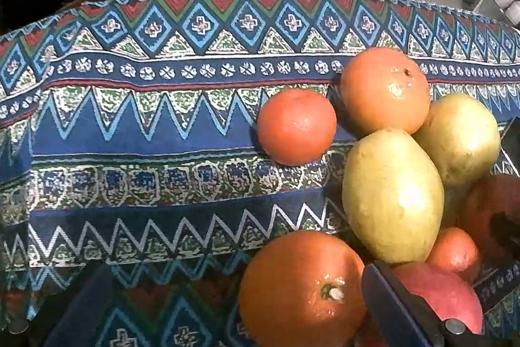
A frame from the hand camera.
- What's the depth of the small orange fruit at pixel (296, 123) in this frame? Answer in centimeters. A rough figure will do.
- Estimated at 16 cm.
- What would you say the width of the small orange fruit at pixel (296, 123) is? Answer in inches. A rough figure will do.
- Roughly 2 in.
